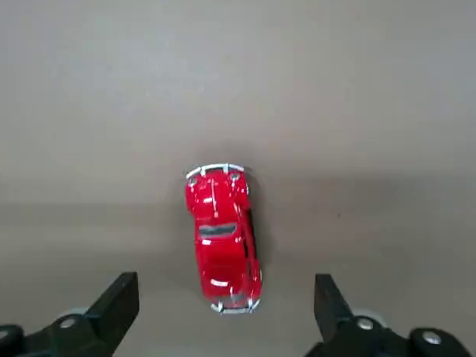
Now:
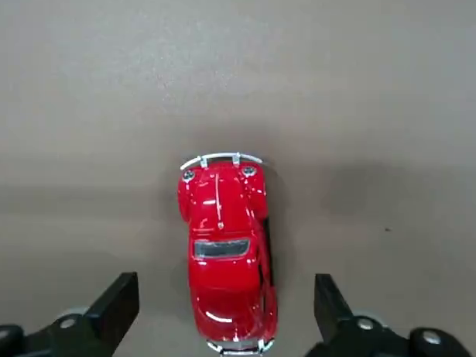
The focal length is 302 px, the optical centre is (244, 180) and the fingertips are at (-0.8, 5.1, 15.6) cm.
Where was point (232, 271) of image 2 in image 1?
[225, 246]
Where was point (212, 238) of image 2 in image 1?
[210, 224]
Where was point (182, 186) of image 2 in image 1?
[188, 189]
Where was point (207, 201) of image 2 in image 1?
[206, 199]
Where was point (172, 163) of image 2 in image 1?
[175, 174]
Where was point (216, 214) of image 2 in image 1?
[212, 208]
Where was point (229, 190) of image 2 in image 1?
[221, 191]
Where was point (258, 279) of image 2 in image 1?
[244, 252]
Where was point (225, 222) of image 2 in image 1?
[219, 213]
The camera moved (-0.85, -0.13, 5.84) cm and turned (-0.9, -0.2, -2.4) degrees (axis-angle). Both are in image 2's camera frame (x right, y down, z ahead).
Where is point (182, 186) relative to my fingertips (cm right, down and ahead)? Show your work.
Same point in image 1: (188, 189)
Lens distortion: small
Without the rotation = (188, 189) rotated by (0.9, 0.2, 2.4) degrees = (189, 182)
Shift in x = 189 - 182 = 7 px, too small to triangulate
Depth by eye ~ 15.3 cm
Right of the camera = (x - centre x) * depth / focal length = (182 - 244) * 15.3 / 302 = -3.1 cm
Down from the camera = (y - centre y) * depth / focal length = (186 - 180) * 15.3 / 302 = 0.3 cm
Offset = (right, down, depth) - fingertips = (-3.1, 0.3, 15.3) - (-0.8, 5.1, 15.6) = (-2.3, -4.8, -0.3) cm
Is that point where the fingertips would close? no
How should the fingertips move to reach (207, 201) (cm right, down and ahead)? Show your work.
Same point in image 1: (206, 199)
Lens distortion: small
Without the rotation = (206, 199) rotated by (0.9, 0.2, 2.4) degrees = (206, 193)
Shift in y = 193 - 201 = -8 px, too small to triangulate
Depth by eye ~ 14.5 cm
Right of the camera = (x - centre x) * depth / focal length = (207 - 244) * 14.5 / 302 = -1.8 cm
Down from the camera = (y - centre y) * depth / focal length = (201 - 180) * 14.5 / 302 = 1.0 cm
Offset = (right, down, depth) - fingertips = (-1.8, 1.0, 14.5) - (-0.8, 5.1, 15.6) = (-1.0, -4.1, -1.1) cm
Is that point where the fingertips would close? no
